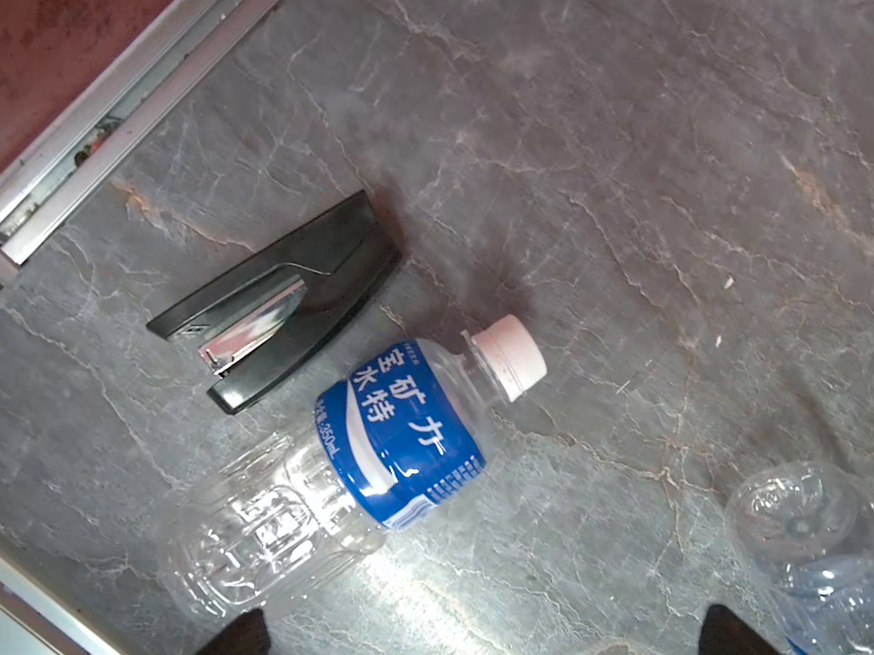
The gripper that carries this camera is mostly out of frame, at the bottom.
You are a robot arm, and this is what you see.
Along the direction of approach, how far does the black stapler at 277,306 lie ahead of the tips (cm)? The black stapler at 277,306 is 11.3cm ahead.
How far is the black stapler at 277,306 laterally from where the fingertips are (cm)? Roughly 8.5cm left.
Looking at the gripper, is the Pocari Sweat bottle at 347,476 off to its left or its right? Pretty sure it's left.
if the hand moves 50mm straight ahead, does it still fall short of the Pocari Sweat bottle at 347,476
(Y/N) Y
